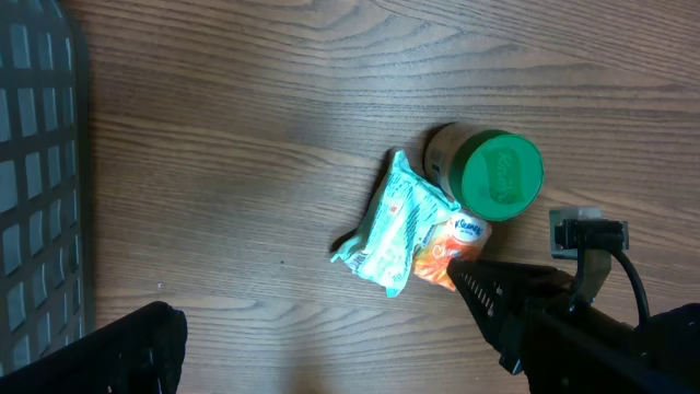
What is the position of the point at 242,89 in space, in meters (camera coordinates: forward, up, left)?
(0.297, 0.091, 0.091)

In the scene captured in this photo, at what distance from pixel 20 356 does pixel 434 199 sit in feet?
0.981

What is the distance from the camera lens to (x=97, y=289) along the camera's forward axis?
332 millimetres

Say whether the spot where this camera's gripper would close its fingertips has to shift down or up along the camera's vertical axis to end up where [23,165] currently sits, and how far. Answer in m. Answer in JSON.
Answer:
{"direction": "up", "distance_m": 0.051}

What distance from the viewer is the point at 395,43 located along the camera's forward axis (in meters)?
0.302

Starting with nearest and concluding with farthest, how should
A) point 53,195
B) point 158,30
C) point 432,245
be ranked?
point 53,195 < point 158,30 < point 432,245

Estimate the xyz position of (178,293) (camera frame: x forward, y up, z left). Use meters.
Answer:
(0.344, -0.093, 0.167)

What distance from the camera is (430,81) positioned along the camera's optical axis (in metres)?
0.315

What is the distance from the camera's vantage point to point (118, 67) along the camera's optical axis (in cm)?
28.0

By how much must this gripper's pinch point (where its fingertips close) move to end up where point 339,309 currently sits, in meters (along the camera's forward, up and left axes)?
(0.276, -0.082, 0.011)

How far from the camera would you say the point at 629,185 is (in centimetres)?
37.3

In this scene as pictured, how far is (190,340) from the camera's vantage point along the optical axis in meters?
0.360

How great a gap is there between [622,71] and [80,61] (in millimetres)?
470

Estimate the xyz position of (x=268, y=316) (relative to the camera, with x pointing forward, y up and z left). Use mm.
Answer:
(363, -122, 84)

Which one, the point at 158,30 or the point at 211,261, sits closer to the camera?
the point at 158,30

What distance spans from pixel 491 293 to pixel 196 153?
0.276m

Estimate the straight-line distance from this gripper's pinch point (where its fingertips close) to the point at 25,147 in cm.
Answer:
21.4

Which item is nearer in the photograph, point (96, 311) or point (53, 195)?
point (53, 195)

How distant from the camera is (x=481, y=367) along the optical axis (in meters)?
0.420

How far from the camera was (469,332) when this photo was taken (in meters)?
0.403

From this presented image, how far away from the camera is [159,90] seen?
28.9cm

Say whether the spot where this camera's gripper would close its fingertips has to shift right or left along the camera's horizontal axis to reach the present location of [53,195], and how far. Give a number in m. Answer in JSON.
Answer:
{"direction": "left", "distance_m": 0.192}

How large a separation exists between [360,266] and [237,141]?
0.157 meters

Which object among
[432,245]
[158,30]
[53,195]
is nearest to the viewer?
[53,195]

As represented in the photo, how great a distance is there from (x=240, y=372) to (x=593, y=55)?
0.473m

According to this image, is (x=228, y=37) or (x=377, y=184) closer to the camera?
(x=228, y=37)

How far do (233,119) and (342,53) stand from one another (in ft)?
0.357
